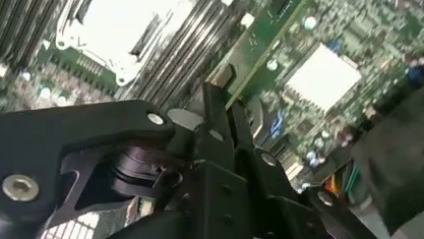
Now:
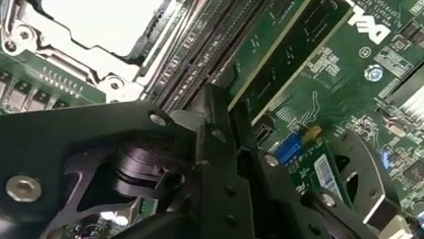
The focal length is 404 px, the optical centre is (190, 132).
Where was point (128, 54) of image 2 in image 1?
[131, 50]
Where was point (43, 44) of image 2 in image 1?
[81, 43]
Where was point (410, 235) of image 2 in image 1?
[301, 166]
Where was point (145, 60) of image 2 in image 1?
[141, 53]
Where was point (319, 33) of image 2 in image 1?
[233, 42]
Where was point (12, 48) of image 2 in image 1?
[62, 45]
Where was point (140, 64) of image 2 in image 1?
[137, 55]
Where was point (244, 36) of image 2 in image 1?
[196, 42]
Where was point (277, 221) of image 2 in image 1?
on the gripper
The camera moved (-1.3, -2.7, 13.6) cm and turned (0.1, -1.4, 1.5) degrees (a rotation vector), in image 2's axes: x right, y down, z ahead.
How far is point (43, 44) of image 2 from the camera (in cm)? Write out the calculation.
In image 1: (81, 43)
Lens distortion: small
With the camera's turn undone = (81, 43) rotated by (-0.1, 1.4, -1.5) degrees = (89, 47)
Parallax in x = 89 - 43 = 46 px
Pixels from centre = 89 - 190 = -101 px
Depth = (focal length × move right - pixels from centre × move ahead) / parallax = (404 × (-1.3) - (-101) × 13.6) / 46 = (-525.2 - (-1373.6)) / 46 = 848.4 / 46 = 18.4 cm
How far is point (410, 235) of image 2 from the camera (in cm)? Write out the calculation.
In image 1: (301, 166)
Lens distortion: small
With the camera's turn undone = (301, 166) rotated by (-0.1, 1.4, -1.5) degrees = (313, 164)
Parallax in x = 313 - 410 = -97 px
Pixels from centre = 313 - 190 = 123 px
Depth = (focal length × move right - pixels from centre × move ahead) / parallax = (404 × (-1.3) - 123 × 13.6) / (-97) = (-525.2 - 1672.8) / (-97) = -2198 / (-97) = 22.7 cm
